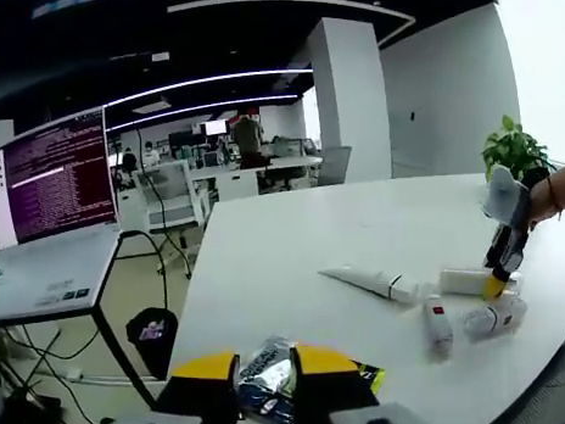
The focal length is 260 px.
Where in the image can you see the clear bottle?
(493,317)

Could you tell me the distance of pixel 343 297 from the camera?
1.276ft

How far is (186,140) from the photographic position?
500.2 centimetres

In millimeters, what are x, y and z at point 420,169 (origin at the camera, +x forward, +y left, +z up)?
(3447, -2081, 659)

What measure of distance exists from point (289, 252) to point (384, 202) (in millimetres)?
499

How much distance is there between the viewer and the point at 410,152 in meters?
3.612

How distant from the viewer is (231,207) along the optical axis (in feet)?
3.398

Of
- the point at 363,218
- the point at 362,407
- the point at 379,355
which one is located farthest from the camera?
the point at 363,218

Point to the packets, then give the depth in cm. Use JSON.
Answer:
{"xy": [272, 384], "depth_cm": 23.7}

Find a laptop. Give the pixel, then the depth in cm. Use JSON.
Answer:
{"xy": [52, 177], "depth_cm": 34.2}

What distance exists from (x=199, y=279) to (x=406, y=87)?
4.191 meters

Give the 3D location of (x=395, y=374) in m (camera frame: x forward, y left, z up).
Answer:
(0.227, -0.131, -0.178)

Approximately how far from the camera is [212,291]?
44.4 centimetres

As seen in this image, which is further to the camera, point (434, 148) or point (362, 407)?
point (434, 148)

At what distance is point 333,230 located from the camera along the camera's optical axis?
0.677 meters

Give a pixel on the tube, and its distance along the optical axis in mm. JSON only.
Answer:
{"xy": [369, 282], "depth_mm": 392}

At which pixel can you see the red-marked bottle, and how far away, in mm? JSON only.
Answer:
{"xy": [437, 322], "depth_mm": 258}

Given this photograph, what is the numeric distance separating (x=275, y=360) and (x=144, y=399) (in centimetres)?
70.1

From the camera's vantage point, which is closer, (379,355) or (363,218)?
(379,355)

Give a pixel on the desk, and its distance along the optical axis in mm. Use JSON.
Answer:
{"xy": [357, 232], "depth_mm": 652}

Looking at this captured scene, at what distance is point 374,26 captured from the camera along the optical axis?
312.2cm

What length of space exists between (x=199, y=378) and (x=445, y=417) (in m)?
0.252

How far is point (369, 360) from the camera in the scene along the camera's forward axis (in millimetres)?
257
